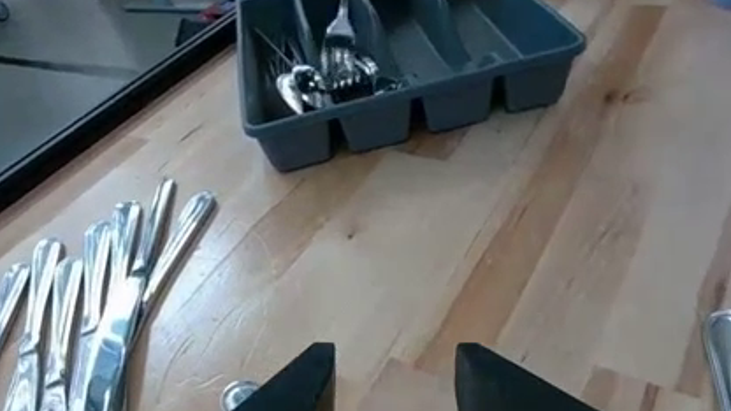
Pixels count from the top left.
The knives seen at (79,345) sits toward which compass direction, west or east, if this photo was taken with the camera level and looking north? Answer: West
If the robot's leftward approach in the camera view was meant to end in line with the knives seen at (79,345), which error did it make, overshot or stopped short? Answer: Stopped short
